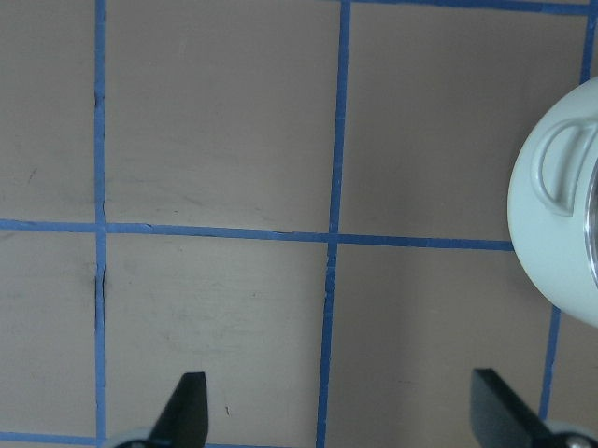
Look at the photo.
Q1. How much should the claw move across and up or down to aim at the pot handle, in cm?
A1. Right 19.1 centimeters, up 5.1 centimeters

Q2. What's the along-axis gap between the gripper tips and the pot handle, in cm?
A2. Around 17.9 centimeters

